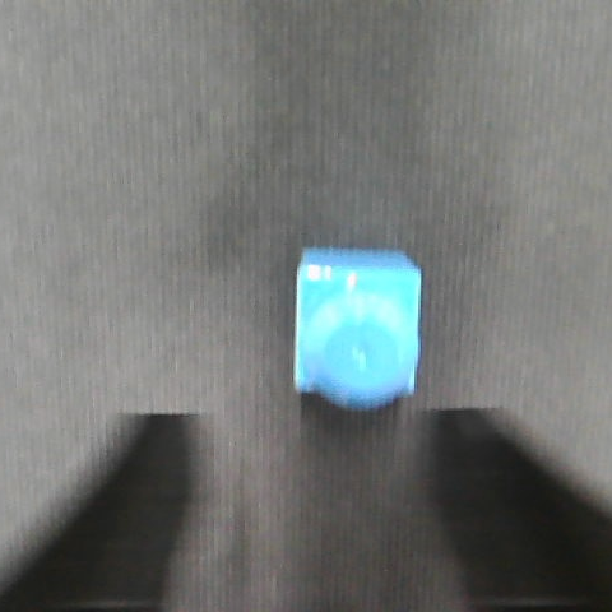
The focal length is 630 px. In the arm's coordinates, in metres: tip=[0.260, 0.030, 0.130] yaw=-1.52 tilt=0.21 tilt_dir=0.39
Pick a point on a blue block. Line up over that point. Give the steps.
Blue block: at (357, 296)
Going straight down, the gripper lands at: (316, 390)
Error right in the image ≈ 0.009 m
Error up in the image ≈ 0.022 m
Image right, in the arm's axes = (cos(yaw), sin(yaw)) = (cos(-1.52), sin(-1.52)) = (0.051, -0.999)
Image up, in the arm's axes = (-sin(yaw), cos(yaw)) = (0.999, 0.051)
Move = error right × image right + error up × image up = 0.009 × (0.051, -0.999) + 0.022 × (0.999, 0.051) = (0.022, -0.008) m
New position = tip + move = (0.260, 0.030) + (0.022, -0.008) = (0.282, 0.022) m
Length of the move = √(0.022² + (-0.008)²) = 0.023 m
Lined up before moving (within 0.02 m)? 0.023 ≥ 0.02, so no
